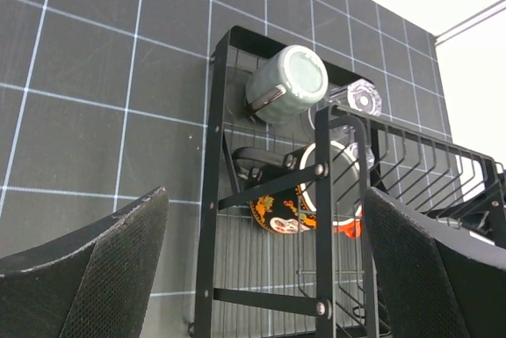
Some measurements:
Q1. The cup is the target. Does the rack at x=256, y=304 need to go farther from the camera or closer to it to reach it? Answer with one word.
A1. farther

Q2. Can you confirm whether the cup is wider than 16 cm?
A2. no

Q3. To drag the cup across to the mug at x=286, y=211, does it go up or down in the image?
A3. down

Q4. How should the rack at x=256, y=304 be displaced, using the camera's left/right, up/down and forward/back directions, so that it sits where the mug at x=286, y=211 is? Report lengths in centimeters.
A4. 3.0 cm to the right, 6.0 cm up, 11.1 cm forward

